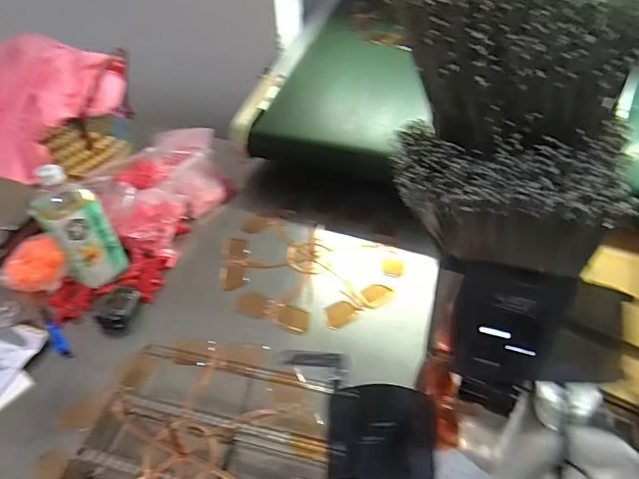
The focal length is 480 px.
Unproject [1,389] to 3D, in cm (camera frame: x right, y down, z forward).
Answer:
(-45.1, 21.2, 67.8)

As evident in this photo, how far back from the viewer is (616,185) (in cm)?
44.3

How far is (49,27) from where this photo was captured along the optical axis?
6.773ft

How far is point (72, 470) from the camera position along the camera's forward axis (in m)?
0.545

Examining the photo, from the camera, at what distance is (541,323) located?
22.20 inches

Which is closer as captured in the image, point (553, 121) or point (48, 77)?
point (553, 121)

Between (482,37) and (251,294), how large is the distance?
52.1cm

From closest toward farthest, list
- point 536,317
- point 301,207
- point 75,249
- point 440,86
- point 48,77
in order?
point 440,86
point 536,317
point 75,249
point 48,77
point 301,207

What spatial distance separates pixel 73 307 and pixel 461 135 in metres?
0.654

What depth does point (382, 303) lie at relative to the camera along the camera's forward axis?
77.4cm

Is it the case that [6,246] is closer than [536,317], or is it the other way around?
[536,317]

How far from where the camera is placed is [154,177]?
0.964 m

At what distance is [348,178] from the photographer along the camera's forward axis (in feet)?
3.103

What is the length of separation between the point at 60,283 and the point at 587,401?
0.797 metres

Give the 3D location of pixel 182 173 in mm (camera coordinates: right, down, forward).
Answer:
(-285, -137, 995)

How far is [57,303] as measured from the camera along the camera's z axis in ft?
2.601

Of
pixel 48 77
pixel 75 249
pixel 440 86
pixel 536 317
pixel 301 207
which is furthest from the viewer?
pixel 301 207

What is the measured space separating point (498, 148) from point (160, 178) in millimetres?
704

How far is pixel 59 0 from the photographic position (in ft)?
6.662

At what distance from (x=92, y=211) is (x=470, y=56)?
1.919 ft

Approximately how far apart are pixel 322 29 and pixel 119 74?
52.7cm

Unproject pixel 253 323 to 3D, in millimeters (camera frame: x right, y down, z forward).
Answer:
(-104, 133, 753)

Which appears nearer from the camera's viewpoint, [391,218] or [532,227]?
[532,227]
